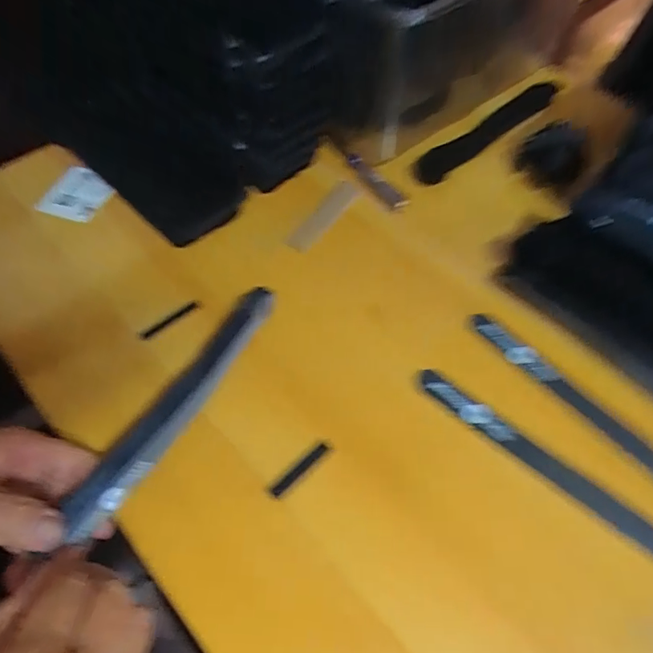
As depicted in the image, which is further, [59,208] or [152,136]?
[152,136]

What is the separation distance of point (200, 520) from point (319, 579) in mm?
75

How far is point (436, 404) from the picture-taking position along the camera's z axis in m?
0.323

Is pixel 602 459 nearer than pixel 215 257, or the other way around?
pixel 602 459

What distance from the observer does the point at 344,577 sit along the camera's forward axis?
26.5 cm

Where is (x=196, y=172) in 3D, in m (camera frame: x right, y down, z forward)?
(-0.131, -0.155, 0.483)

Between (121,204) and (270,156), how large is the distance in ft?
0.451

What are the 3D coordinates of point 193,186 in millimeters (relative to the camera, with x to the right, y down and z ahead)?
(-138, -145, 498)

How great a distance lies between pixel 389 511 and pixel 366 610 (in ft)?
0.173

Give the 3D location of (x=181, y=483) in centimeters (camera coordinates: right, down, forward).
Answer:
(-8.6, 9.3, 28.4)

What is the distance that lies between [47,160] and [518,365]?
1.459 feet

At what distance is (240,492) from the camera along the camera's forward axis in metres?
0.285

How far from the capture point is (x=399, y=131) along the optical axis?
1.541ft

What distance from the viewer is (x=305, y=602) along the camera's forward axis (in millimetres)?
261

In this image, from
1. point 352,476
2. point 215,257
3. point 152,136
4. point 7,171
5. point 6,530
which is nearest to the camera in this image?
point 6,530

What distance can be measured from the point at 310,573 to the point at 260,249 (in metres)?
0.246

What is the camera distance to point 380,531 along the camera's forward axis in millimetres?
276

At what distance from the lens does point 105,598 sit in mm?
208

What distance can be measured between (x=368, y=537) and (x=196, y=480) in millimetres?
106

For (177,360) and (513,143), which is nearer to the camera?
(177,360)

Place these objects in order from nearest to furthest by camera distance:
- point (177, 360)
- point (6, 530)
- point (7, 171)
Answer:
point (6, 530) → point (177, 360) → point (7, 171)

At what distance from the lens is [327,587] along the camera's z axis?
0.264m

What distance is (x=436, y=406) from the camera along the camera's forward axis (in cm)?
32.2
